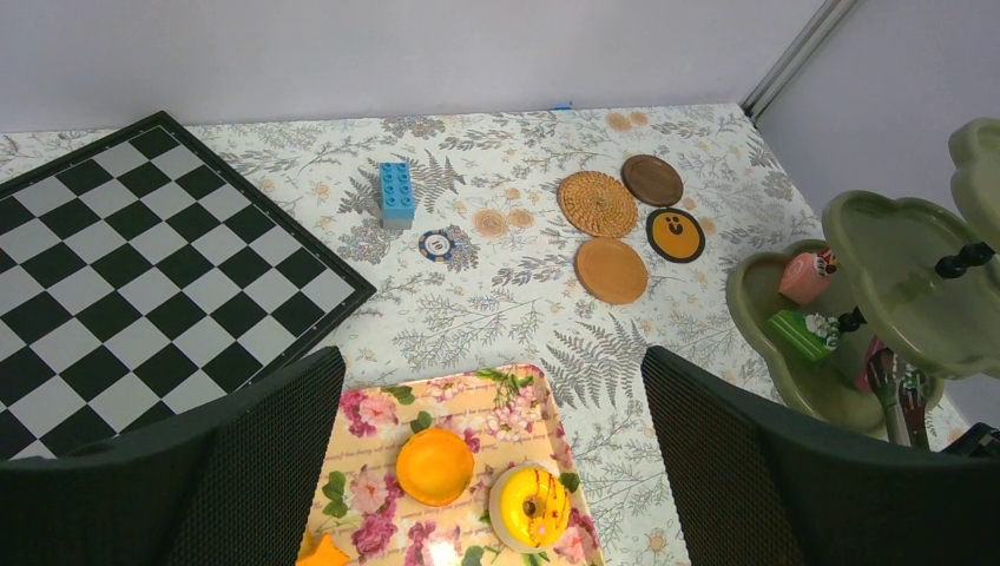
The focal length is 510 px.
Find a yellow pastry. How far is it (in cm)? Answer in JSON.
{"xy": [530, 495], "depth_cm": 42.2}
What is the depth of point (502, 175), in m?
0.640
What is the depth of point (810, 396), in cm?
56.5
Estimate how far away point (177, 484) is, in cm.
7.2
